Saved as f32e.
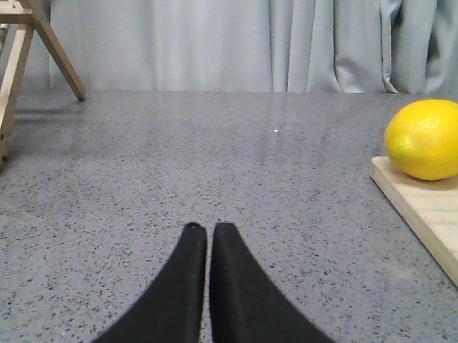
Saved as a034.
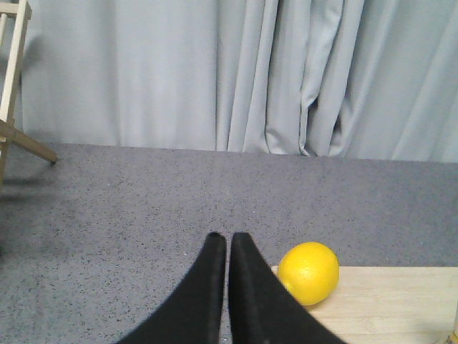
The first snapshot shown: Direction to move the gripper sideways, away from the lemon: left.
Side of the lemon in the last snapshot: right.
